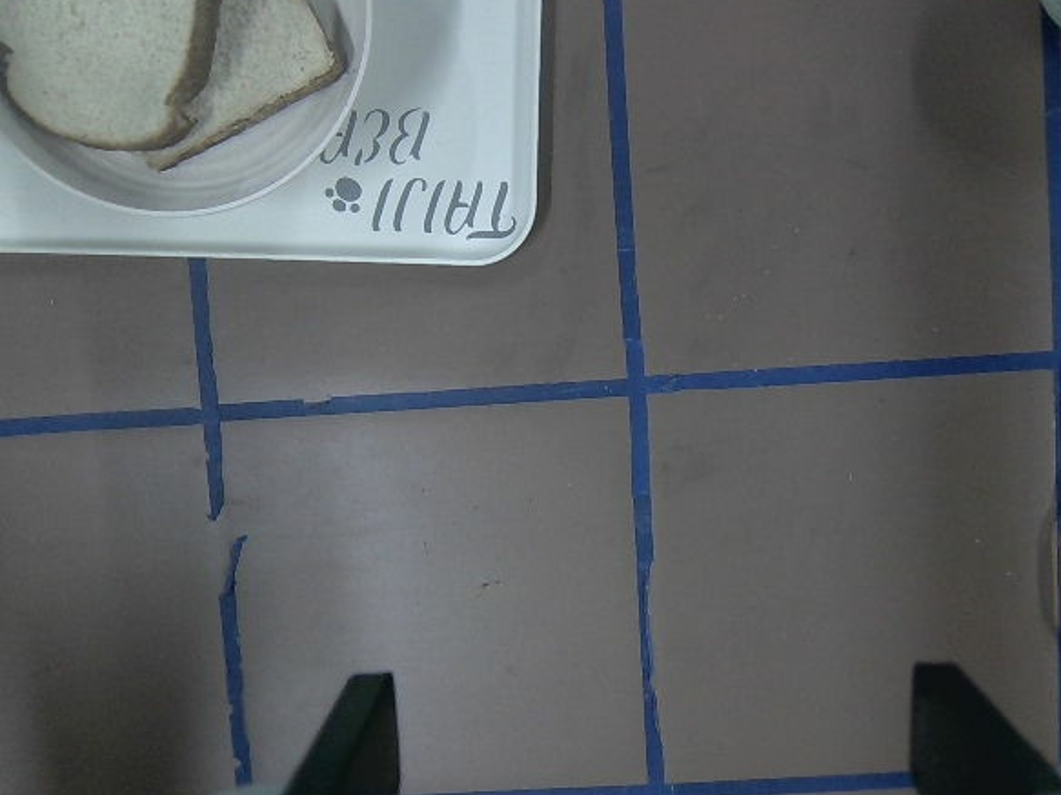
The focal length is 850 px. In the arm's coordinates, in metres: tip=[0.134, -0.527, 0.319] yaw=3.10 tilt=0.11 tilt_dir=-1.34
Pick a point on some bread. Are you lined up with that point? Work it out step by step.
Bread: at (106, 26)
Spot straight below the gripper: (626, 480)
Gap right in the picture ≈ -0.263 m
Gap up in the picture ≈ 0.244 m
Picture right, in the arm's axes = (cos(yaw), sin(yaw)) = (cos(3.10), sin(3.10)) = (-0.999, 0.042)
Picture up, in the arm's axes = (-sin(yaw), cos(yaw)) = (-0.042, -0.999)
Move = gap right × picture right + gap up × picture up = -0.263 × (-0.999, 0.042) + 0.244 × (-0.042, -0.999) = (0.252, -0.255) m
Goal = tip + move = (0.134, -0.527) + (0.252, -0.255) = (0.386, -0.782) m
Distance to move = √(0.252² + (-0.255)²) = 0.359 m
Lined up (within 0.02 m)? 0.359 ≥ 0.02, so no
